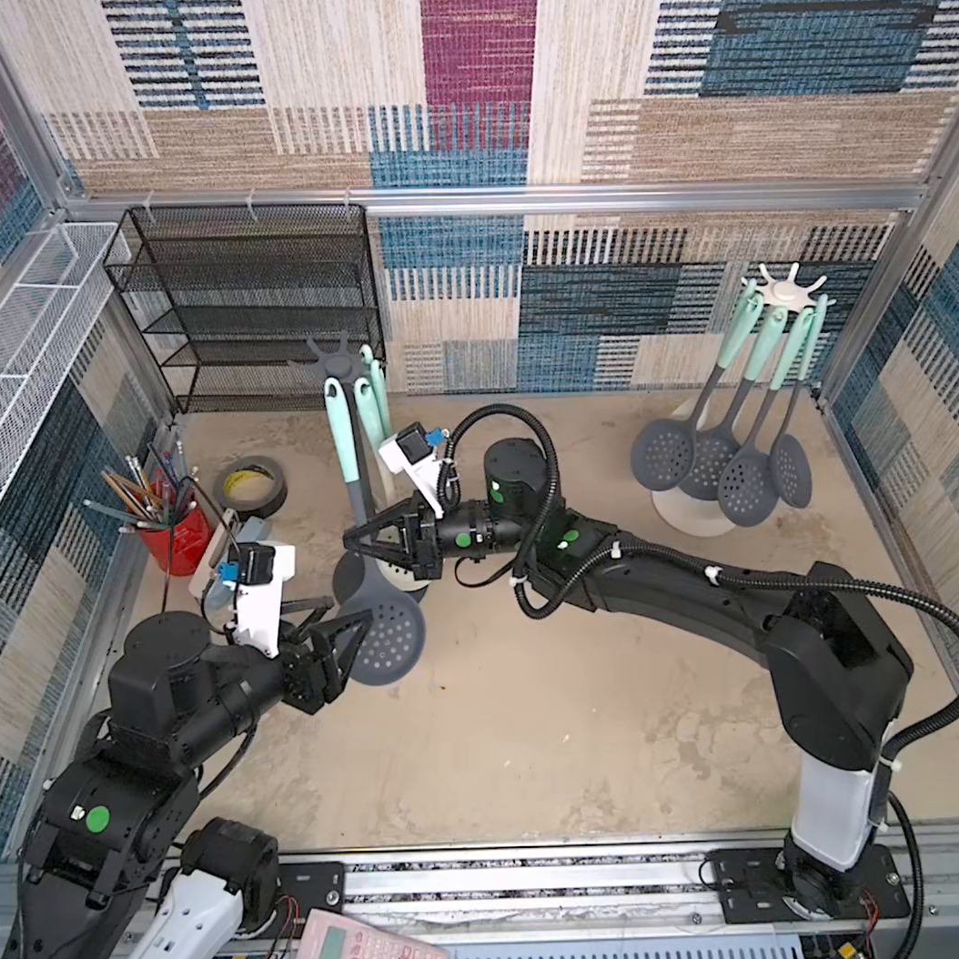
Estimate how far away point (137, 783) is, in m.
0.469
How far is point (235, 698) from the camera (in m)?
0.542
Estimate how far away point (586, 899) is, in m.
0.760
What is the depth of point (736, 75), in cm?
84.7
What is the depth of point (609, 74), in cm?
84.4
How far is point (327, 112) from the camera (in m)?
0.872
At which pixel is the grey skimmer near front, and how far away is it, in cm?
(790, 468), 95.5 cm
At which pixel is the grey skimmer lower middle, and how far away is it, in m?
(749, 484), 0.935 m
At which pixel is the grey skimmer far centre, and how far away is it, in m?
(662, 450), 0.973 m
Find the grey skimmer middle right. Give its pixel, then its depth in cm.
(711, 447), 95.7 cm
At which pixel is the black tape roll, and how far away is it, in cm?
(250, 484), 111.4 cm
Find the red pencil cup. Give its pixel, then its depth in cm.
(153, 499), 96.8 cm
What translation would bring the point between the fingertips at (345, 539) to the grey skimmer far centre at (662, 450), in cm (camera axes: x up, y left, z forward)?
9.7, -40.2, 25.2
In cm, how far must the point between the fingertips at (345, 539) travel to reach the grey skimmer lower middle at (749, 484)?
55.4
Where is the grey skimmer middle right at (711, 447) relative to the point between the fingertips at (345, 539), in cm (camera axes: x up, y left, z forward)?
10.2, -46.5, 23.6
